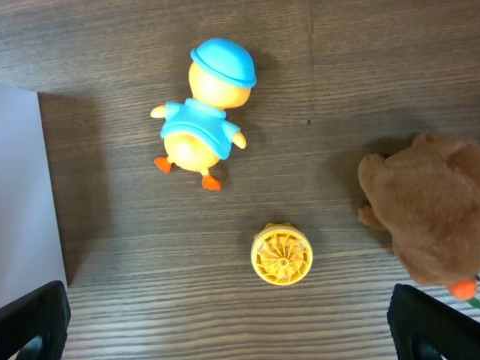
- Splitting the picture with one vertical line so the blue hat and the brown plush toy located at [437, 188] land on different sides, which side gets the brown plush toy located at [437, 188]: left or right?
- right
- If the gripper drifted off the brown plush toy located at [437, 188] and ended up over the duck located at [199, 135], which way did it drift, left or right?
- left
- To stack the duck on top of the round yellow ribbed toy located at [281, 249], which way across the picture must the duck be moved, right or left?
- right
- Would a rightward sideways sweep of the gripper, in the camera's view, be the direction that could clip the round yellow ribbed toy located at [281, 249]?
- yes
